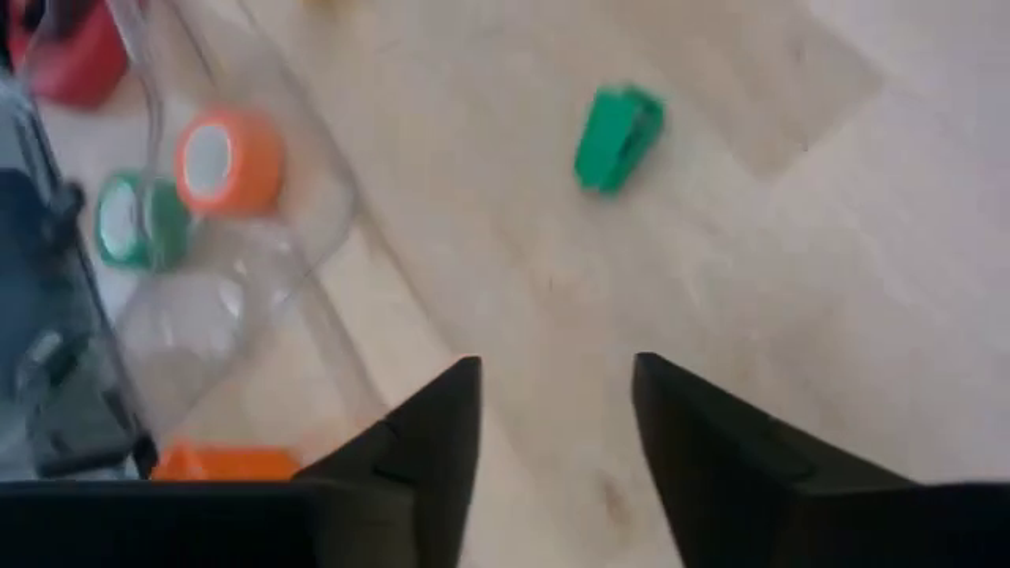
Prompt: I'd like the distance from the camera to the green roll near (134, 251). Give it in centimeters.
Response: That's 31.5 cm.

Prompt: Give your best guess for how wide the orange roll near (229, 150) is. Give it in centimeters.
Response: It's about 6.4 cm across.

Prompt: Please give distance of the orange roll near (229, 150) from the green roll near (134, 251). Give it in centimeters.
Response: I'd say 10.4 cm.

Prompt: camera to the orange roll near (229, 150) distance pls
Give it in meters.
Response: It's roughly 0.275 m from the lens.

